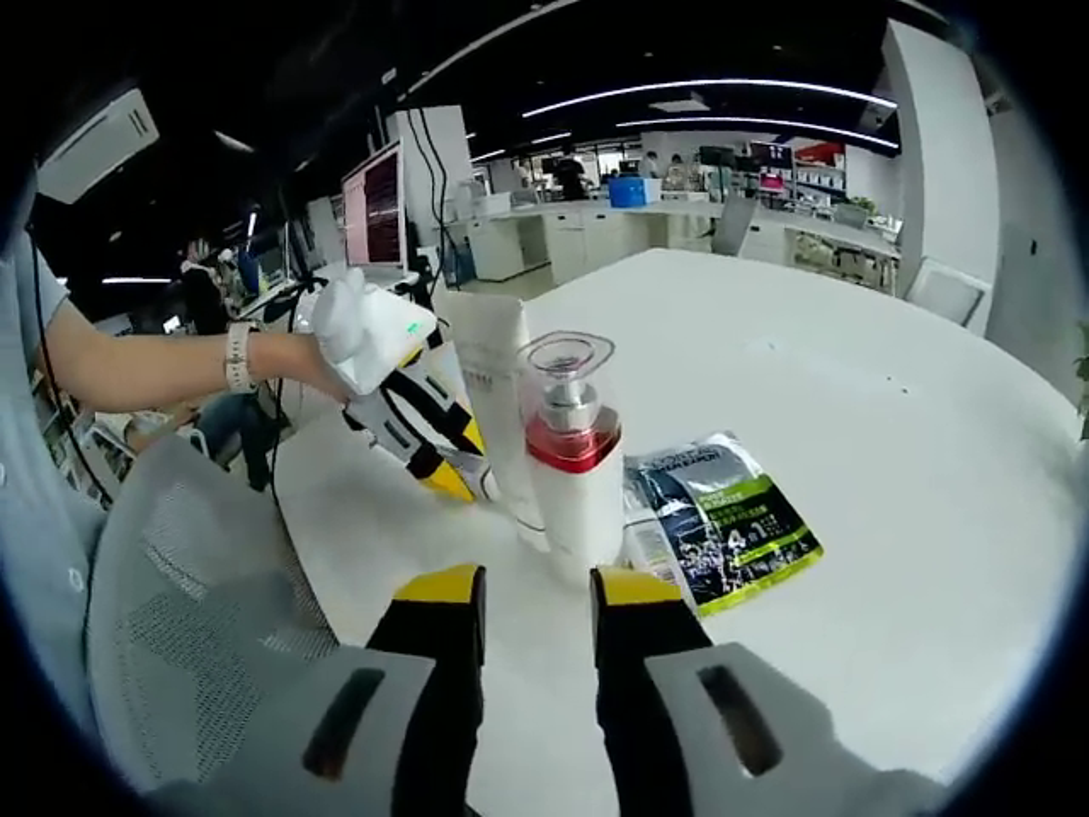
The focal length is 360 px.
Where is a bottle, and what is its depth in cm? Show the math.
Position in the image: (572, 429)
Edges: (530, 461), (620, 453)
Apparent size = sqrt((620 - 530)**2 + (461 - 453)**2) = 90 px
Actual size ~ 4.1 cm
Depth = focal length * actual size / apparent size = 360 * 4.1 / 90 = 16.4 cm
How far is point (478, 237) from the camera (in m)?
3.448
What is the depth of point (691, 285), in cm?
68.4
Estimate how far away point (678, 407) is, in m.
0.362
